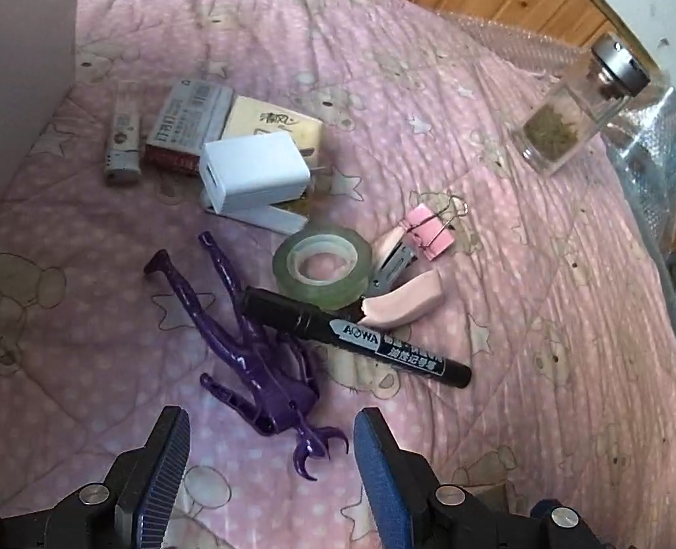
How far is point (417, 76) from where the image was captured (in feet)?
1.258

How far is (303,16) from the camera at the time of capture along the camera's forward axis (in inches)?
13.69

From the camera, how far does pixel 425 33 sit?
46.9 centimetres

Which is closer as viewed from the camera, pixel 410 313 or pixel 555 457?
pixel 410 313

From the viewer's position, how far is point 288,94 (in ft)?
0.901

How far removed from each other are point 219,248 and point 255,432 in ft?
0.281

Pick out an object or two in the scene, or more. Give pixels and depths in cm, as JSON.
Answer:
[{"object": "tape roll", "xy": [323, 264], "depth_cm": 20.7}, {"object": "pink binder clip", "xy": [431, 230], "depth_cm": 25.6}, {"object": "white charger", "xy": [253, 175], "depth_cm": 17.0}, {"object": "black marker", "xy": [355, 336], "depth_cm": 18.3}, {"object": "pink stapler", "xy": [410, 301], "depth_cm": 20.6}]

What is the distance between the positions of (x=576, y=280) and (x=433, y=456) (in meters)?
0.255

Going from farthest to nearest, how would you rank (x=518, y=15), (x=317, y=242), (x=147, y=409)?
(x=518, y=15)
(x=317, y=242)
(x=147, y=409)

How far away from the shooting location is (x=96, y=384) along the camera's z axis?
0.455 ft

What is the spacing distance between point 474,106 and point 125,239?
38.4 cm

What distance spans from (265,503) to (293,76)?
28.7 cm

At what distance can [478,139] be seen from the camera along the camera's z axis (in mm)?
368

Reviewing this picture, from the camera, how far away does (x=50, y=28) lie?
13.6cm

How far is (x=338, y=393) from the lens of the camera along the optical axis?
18.7 cm

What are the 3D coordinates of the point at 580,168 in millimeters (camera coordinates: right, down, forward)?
(359, -158, 506)

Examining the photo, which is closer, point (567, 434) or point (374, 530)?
point (374, 530)

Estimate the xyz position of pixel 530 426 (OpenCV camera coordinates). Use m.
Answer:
(0.132, 0.096, 0.236)
